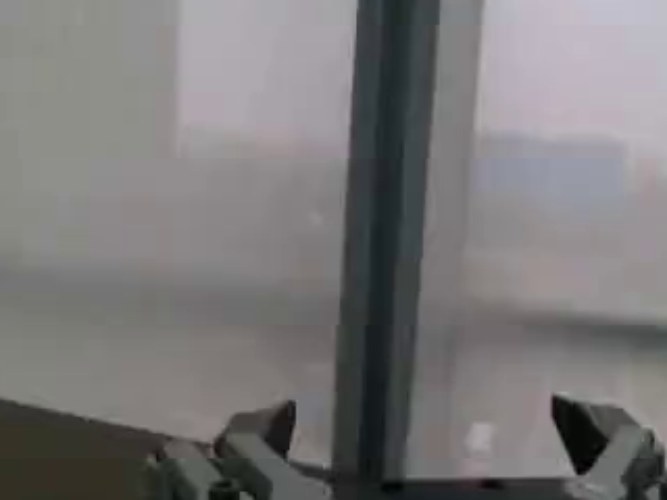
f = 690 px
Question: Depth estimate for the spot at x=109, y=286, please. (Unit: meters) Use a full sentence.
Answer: The range from the camera to the spot at x=109, y=286 is 0.998 m.

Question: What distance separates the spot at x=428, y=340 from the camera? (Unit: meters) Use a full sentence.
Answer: From the viewpoint of this photo, the spot at x=428, y=340 is 0.860 m away.

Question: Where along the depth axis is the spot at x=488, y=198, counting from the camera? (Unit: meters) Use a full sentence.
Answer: The distance from the camera to the spot at x=488, y=198 is 0.822 m.

